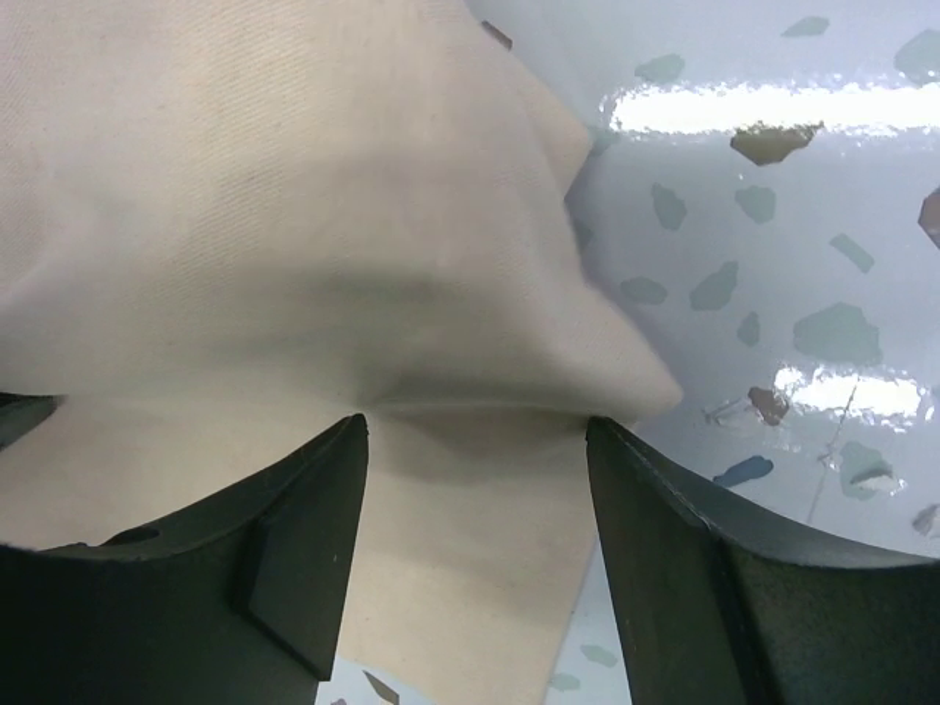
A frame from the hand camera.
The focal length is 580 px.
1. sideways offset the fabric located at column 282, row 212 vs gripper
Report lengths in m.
0.039 left
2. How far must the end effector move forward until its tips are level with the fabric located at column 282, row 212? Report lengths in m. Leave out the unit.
0.016
